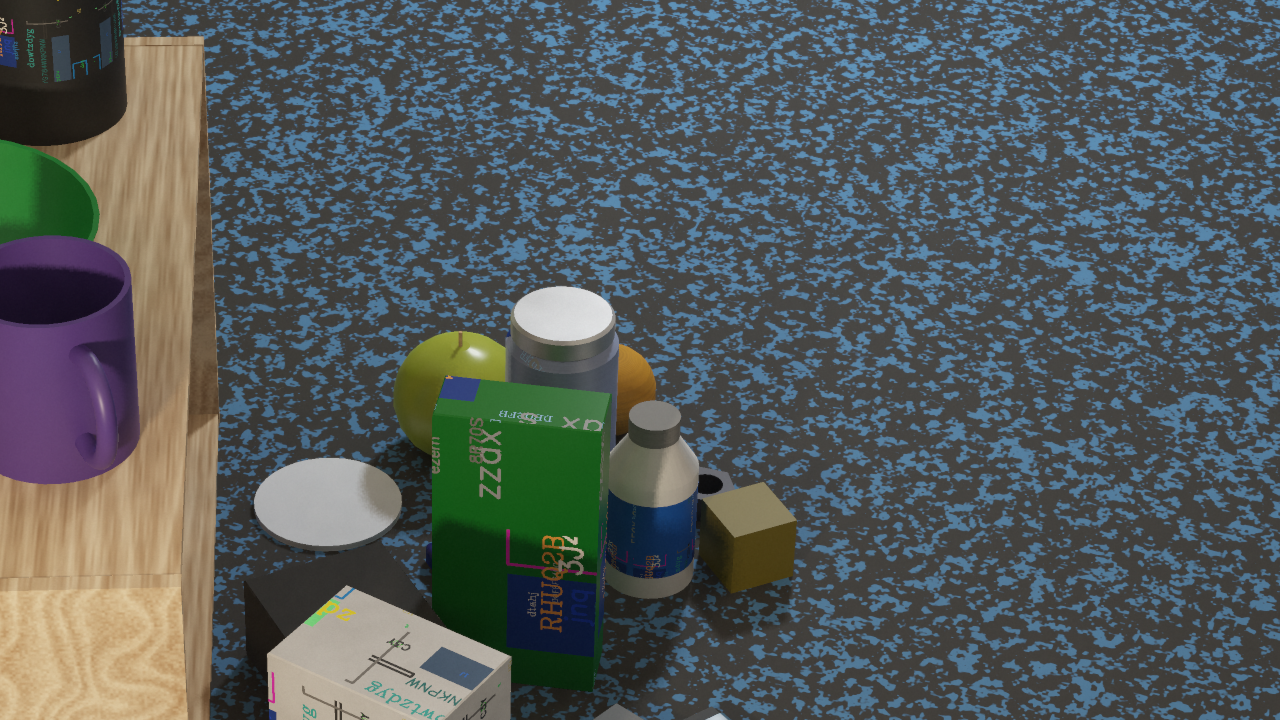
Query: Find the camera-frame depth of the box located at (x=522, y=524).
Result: Approx. 1.87 metres
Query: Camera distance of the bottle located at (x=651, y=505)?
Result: Approx. 1.97 metres
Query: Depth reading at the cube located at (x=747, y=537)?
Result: Approx. 1.99 metres
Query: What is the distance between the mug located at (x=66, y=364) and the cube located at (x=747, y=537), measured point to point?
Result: Approx. 0.53 metres
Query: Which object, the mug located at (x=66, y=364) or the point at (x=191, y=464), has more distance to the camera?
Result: The point at (x=191, y=464)
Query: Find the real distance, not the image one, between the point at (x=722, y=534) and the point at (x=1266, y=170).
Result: Approx. 0.63 metres
